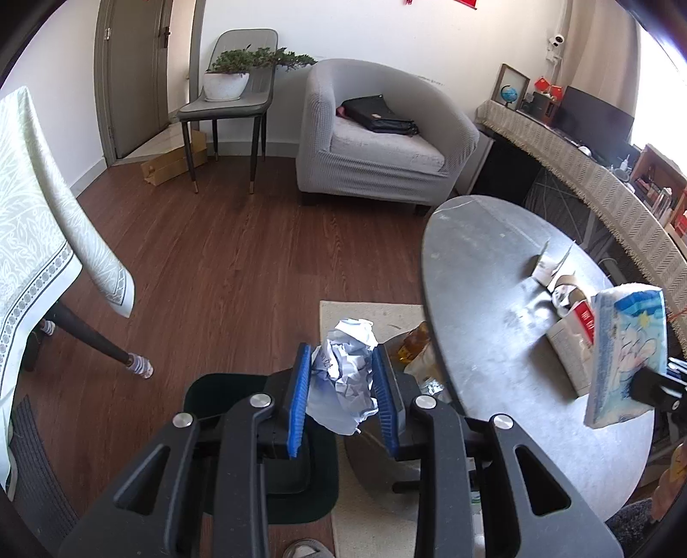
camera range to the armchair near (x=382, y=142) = 0.900 m
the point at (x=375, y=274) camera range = 0.942 m
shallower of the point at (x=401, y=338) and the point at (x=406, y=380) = the point at (x=406, y=380)
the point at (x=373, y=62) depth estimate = 1.024 m
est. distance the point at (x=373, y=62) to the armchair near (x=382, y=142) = 0.641 m
